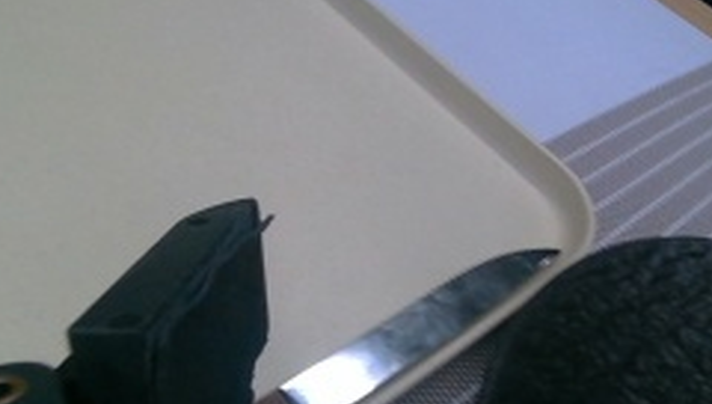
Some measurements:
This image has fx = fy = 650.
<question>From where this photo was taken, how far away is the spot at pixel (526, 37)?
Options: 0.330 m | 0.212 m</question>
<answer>0.330 m</answer>
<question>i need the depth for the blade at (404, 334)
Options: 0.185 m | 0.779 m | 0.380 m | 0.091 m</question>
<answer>0.185 m</answer>
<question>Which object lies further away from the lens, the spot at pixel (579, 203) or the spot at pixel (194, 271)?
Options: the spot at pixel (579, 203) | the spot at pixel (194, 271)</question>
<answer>the spot at pixel (579, 203)</answer>
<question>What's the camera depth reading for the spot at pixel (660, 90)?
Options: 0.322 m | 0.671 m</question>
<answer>0.322 m</answer>
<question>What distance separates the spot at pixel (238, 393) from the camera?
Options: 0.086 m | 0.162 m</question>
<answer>0.086 m</answer>
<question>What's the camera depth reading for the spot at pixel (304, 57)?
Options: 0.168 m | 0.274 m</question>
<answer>0.274 m</answer>
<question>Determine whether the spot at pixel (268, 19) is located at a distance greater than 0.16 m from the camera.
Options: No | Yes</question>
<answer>Yes</answer>
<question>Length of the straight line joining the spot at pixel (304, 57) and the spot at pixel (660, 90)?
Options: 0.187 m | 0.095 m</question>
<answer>0.187 m</answer>
